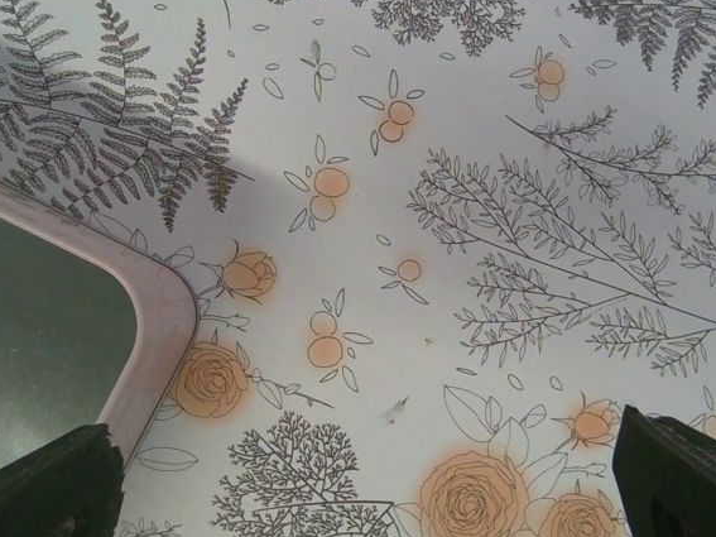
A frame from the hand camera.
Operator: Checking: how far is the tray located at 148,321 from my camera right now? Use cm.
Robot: 13.9 centimetres
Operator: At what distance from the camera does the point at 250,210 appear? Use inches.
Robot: 7.8 inches
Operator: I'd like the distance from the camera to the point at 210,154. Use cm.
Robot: 19.7 centimetres
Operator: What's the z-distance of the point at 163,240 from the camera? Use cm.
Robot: 19.5 centimetres
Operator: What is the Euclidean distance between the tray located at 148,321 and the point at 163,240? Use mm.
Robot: 62 millimetres
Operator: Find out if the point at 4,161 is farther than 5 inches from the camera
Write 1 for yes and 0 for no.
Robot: 1
